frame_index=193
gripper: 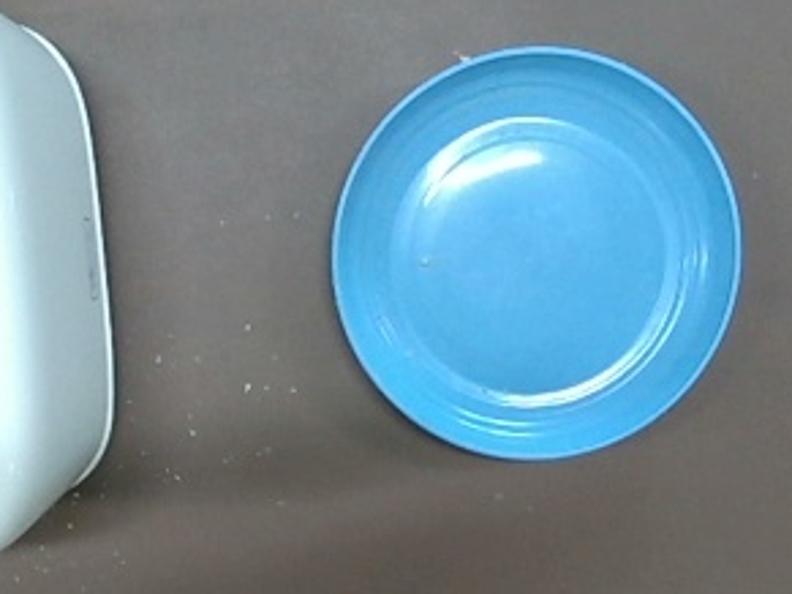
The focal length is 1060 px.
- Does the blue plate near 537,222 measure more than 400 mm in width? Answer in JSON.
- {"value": false}
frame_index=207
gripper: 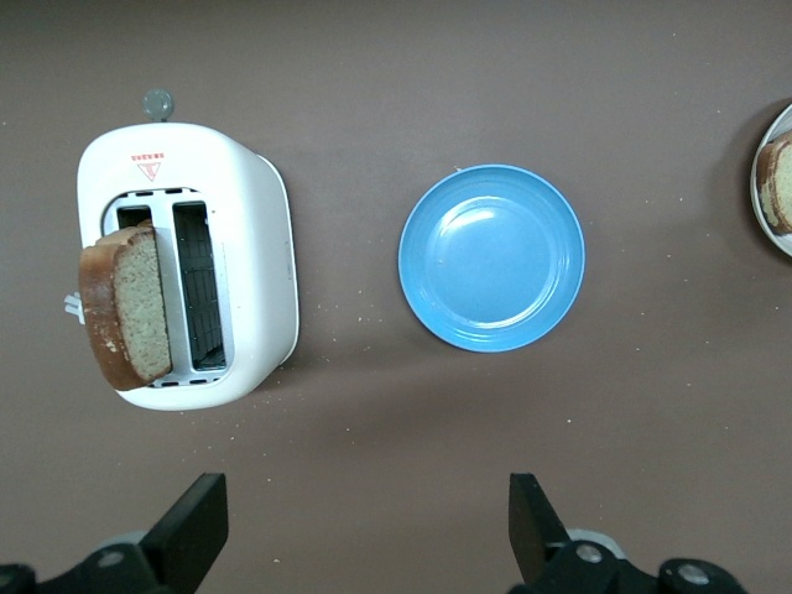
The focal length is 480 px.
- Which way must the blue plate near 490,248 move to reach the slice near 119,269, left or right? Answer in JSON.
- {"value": "left"}
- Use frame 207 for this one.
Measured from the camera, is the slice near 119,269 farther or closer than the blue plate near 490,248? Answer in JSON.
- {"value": "closer"}
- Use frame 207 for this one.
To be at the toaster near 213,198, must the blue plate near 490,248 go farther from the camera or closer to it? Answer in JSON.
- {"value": "closer"}
